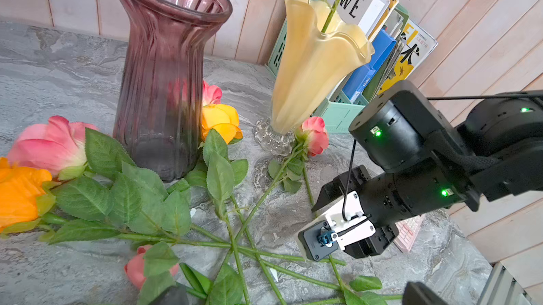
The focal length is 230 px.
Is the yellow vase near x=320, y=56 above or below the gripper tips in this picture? In the picture, the yellow vase near x=320, y=56 is above the gripper tips.
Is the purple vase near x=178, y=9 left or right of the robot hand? Left.
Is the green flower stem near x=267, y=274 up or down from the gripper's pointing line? The gripper should go down.
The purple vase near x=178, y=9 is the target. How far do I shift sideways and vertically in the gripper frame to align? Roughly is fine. It's 84 mm left and 105 mm up in the gripper's frame.
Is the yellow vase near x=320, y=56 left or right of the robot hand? Right.
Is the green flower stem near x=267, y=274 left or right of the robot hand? Left.
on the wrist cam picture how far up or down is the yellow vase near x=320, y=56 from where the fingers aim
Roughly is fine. You need 67 mm up.
